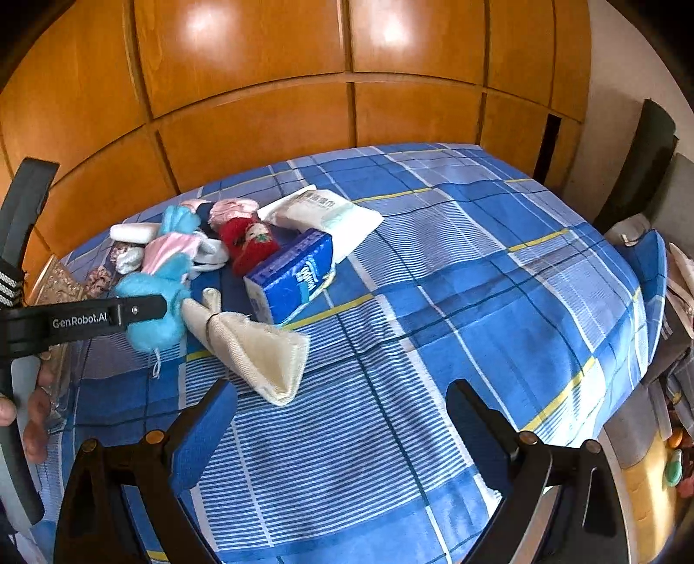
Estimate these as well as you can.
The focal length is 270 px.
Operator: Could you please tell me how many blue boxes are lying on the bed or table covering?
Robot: One blue box
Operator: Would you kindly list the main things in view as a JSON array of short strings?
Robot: ["checked cloth", "blue box", "white packet", "cream cloth pouch", "light blue fuzzy item", "red item", "wooden panelling", "black gripper"]
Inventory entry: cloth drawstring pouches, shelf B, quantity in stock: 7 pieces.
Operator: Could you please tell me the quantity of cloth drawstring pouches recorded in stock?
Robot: 7 pieces
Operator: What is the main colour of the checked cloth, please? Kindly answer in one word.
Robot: Blue
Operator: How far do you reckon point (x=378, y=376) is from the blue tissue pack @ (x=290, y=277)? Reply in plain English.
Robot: Straight line: 3.6 in.
